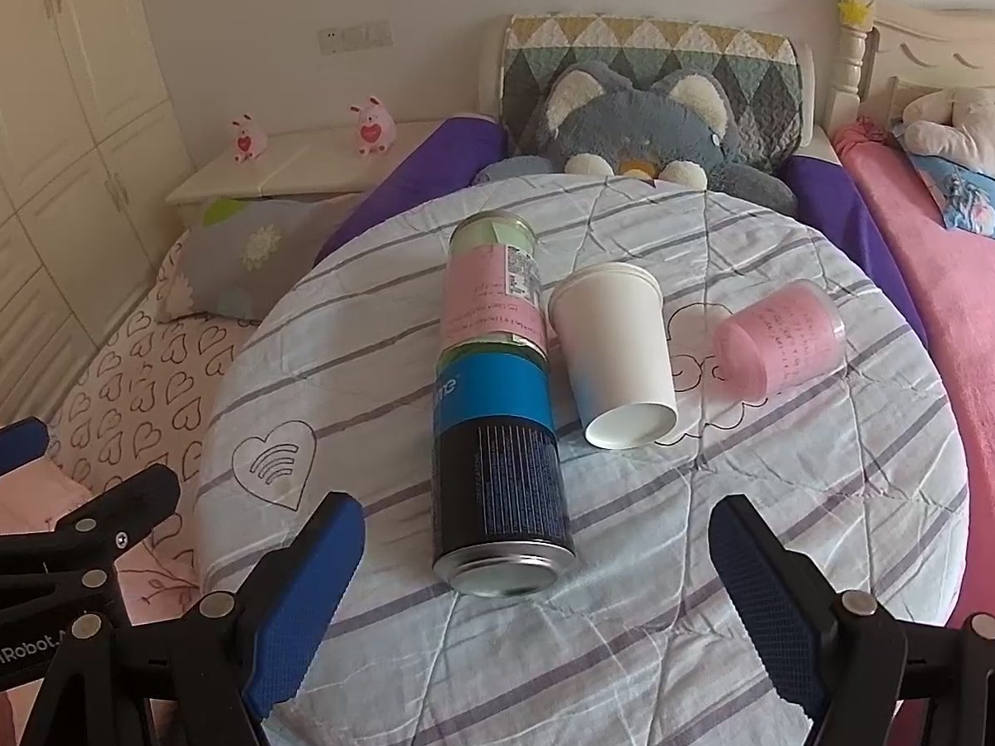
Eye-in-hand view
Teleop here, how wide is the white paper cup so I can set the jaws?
5.8 cm
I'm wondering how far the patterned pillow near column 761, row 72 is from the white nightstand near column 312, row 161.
I'd say 117.7 cm.
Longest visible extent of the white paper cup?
Estimated 10.9 cm.
